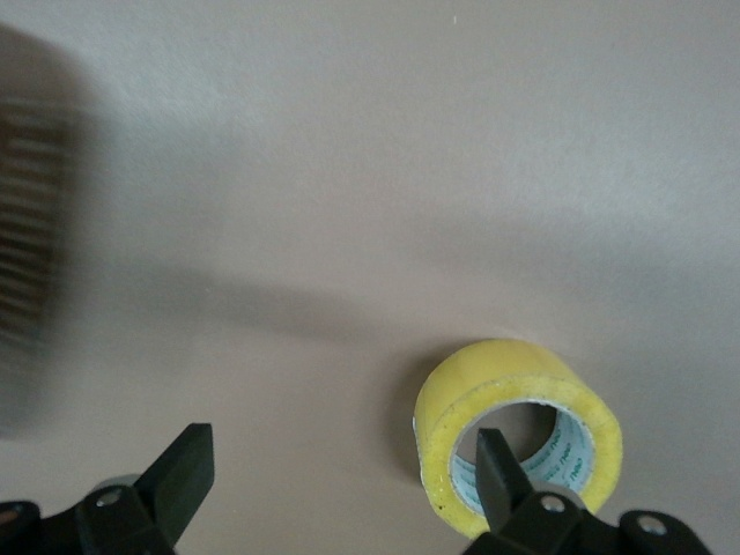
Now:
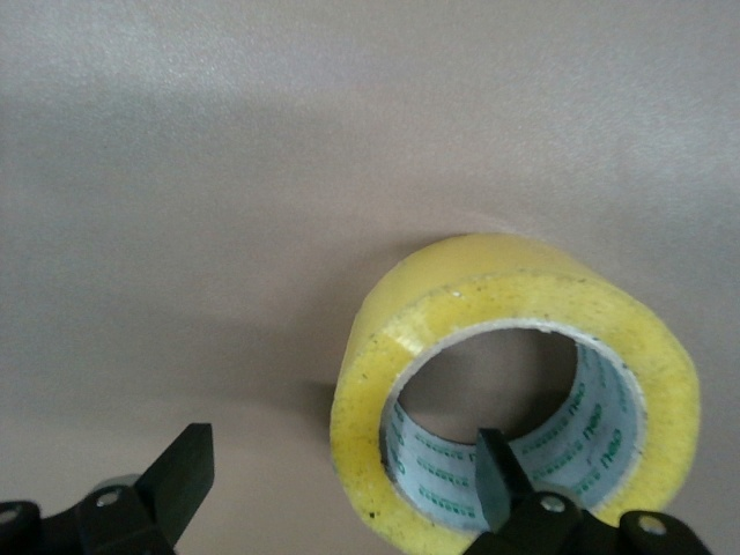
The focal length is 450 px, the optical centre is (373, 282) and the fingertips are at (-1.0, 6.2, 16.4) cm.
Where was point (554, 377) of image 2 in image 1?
[543, 427]
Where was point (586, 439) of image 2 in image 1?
[561, 464]
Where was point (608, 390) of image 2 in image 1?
[575, 435]
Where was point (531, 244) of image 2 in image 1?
[532, 349]
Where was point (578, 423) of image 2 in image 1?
[557, 454]
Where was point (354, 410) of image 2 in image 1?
[437, 445]
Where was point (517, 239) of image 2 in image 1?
[524, 345]
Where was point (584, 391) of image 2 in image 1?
[560, 435]
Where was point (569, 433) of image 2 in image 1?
[551, 460]
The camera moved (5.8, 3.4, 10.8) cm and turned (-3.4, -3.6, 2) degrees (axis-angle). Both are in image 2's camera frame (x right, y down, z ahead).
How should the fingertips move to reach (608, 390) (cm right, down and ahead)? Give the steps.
Same point in image 1: (575, 435)
Lens distortion: small, but there's too little parallax to triangulate reliably
Depth by eye ≈ 14.8 cm
Right of the camera = (x - centre x) * depth / focal length = (608 - 373) * 14.8 / 450 = 7.7 cm
Down from the camera = (y - centre y) * depth / focal length = (390 - 282) * 14.8 / 450 = 3.6 cm
Offset = (right, down, depth) - fingertips = (7.7, 3.6, 14.8) - (-1.0, 6.2, 16.4) = (8.7, -2.6, -1.6) cm
Would the fingertips close on that exact spot? no
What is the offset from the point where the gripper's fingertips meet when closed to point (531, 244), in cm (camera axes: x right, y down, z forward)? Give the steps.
Same point in image 1: (532, 349)
Lens distortion: small
With the camera's turn undone = (532, 349) rotated by (3.4, 3.6, -2) degrees = (565, 317)
Parallax in y = 317 - 244 = 73 px
Pixels from centre = 317 - 282 = 35 px
Depth = (focal length * move down - pixels from centre * move ahead) / parallax = (450 * 3.4 - 35 * 10.8) / 73 = (1530 - 378) / 73 = 1152 / 73 = 15.8 cm
Right of the camera = (x - centre x) * depth / focal length = (531 - 373) * 15.8 / 450 = 5.5 cm
Down from the camera = (y - centre y) * depth / focal length = (244 - 282) * 15.8 / 450 = -1.3 cm
Offset = (right, down, depth) - fingertips = (5.5, -1.3, 15.8) - (-1.0, 6.2, 16.4) = (6.5, -7.5, -0.6) cm
Would the fingertips close on that exact spot? no
